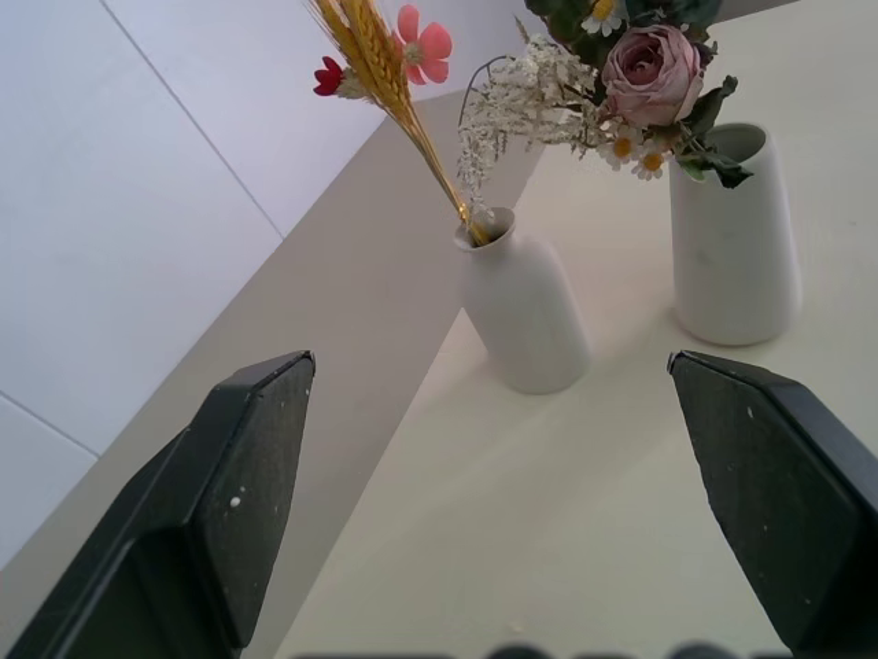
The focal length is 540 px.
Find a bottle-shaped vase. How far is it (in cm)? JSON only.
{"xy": [521, 313], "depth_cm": 37.7}
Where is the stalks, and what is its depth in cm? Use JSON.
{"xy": [380, 65], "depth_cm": 31.3}
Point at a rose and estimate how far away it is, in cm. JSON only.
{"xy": [655, 72], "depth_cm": 22.2}
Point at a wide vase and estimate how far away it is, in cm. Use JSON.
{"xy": [734, 238], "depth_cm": 31.9}
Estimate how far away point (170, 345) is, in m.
0.716
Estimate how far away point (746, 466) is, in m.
0.079
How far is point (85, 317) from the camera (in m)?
0.628
